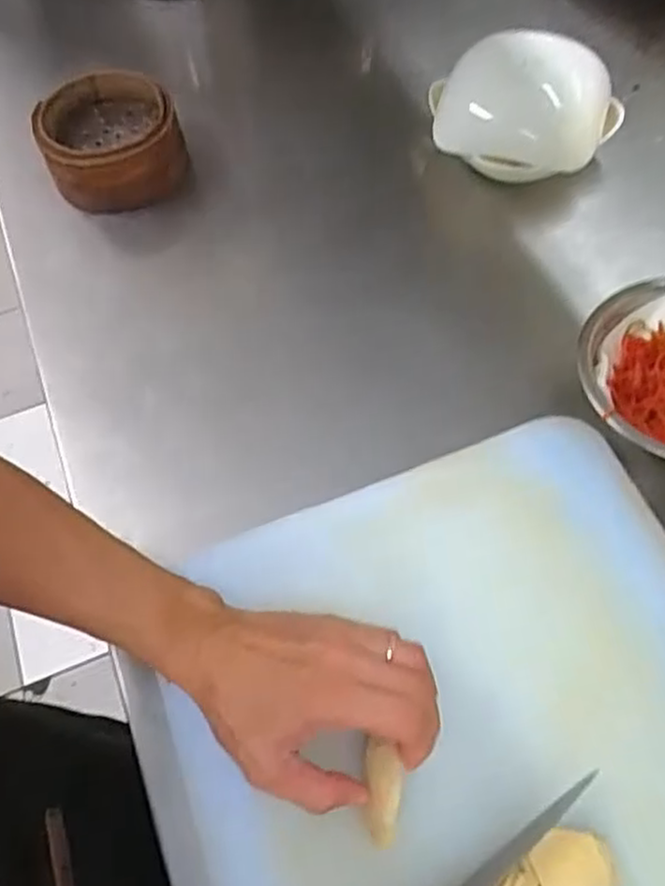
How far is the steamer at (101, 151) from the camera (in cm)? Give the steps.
Edges: (35, 142), (185, 142)
Physical size ≈ 14.6 cm
Apparent size = 185 − 35 = 150 px
Focal length ≈ 710 px
Distance from the camera = focal length × physical size ÷ apparent size = 710 × 14.6 ÷ 150 = 69.1 cm
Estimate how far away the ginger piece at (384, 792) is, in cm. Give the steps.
Edges: (384, 741), (384, 847)
Physical size ≈ 5.7 cm
Apparent size = 847 − 741 = 106 px
Distance from the camera = focal length × physical size ÷ apparent size = 710 × 5.7 ÷ 106 = 38.2 cm
